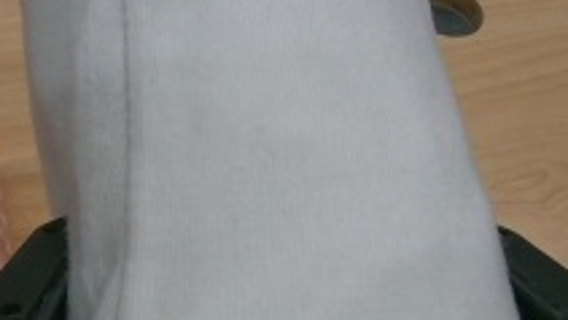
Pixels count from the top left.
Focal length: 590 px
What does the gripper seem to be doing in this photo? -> Handling a piece of fabric
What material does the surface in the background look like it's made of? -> Wood
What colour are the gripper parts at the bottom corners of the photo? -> Black
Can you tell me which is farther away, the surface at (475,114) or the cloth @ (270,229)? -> The surface at (475,114).
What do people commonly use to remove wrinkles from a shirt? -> An iron
